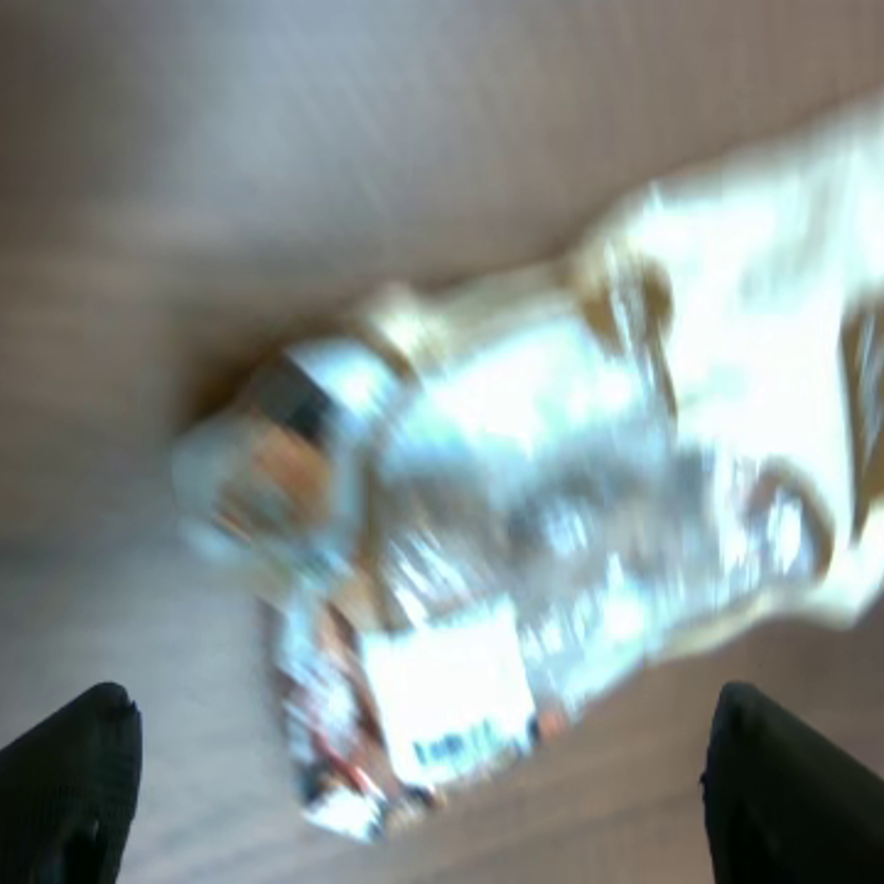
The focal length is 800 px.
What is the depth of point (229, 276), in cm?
17.4
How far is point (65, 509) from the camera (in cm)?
18.2
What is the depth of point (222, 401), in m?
0.184
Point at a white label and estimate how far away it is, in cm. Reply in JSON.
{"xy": [448, 674], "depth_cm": 19.6}
